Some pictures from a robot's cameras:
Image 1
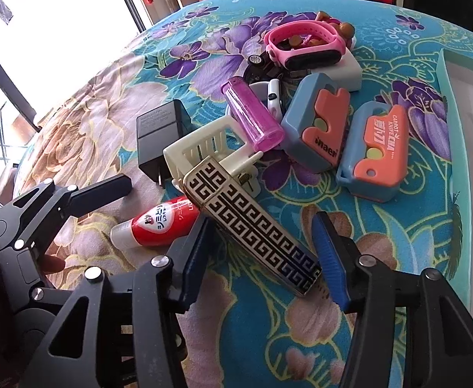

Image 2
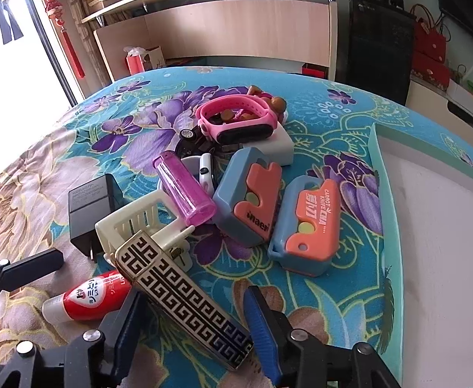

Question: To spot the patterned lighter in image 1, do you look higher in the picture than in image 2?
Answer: yes

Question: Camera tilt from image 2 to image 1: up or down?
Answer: down

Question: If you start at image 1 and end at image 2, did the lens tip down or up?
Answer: up

